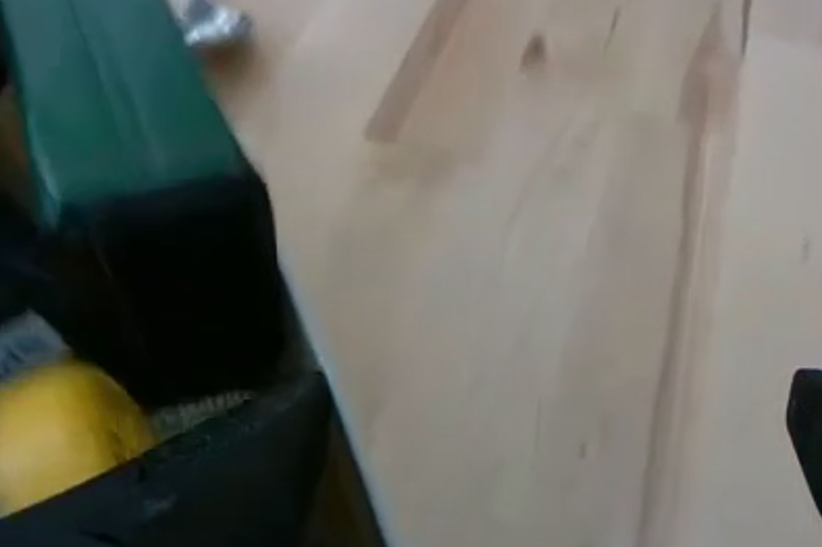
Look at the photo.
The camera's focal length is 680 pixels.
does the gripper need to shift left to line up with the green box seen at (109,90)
Yep.
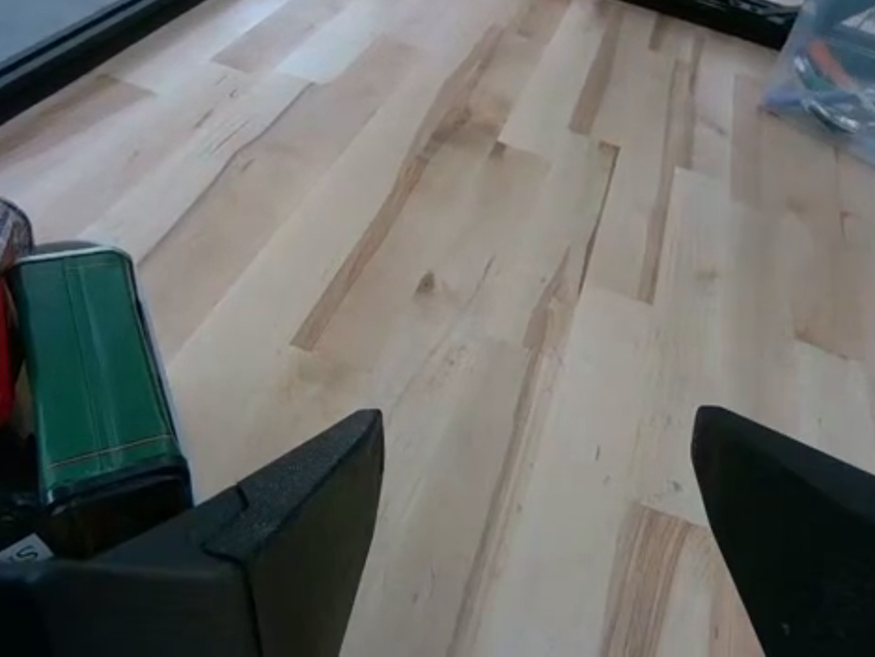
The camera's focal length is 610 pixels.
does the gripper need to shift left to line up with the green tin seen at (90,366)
Yep.
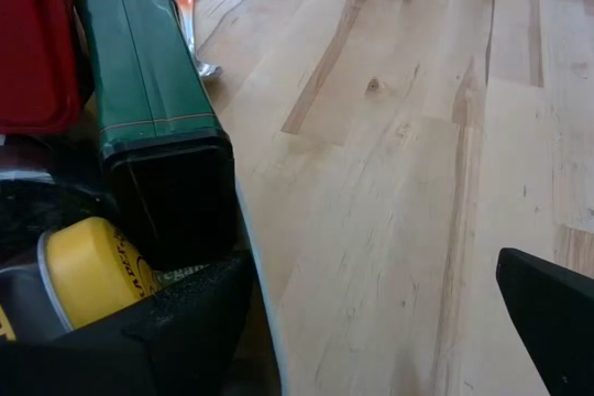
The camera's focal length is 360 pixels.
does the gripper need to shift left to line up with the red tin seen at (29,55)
Yep.
